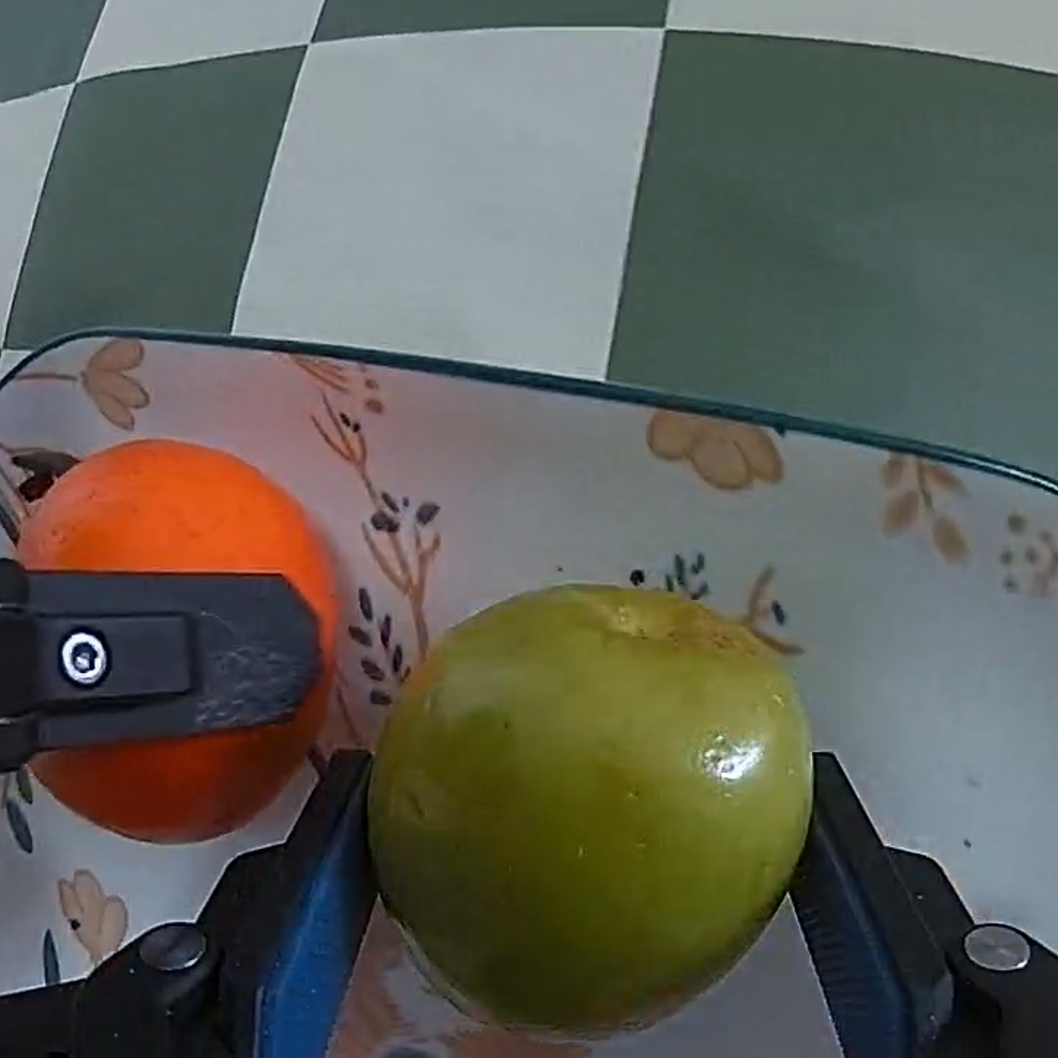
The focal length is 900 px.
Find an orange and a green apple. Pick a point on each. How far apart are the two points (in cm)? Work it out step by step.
Orange: at (179, 543), depth ≈ 11.7 cm
Green apple: at (588, 807), depth ≈ 8.8 cm
Offset across the image ≈ 6.2 cm
Depth offset = 11.7 - 8.8 = 2.9 cm
Straight-line distance = √(offset across the image² + depth offset²) = √(6.2² + 2.9²) = 6.8 cm
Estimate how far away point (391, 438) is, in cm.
13.4
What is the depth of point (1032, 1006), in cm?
6.5
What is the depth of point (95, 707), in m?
0.086
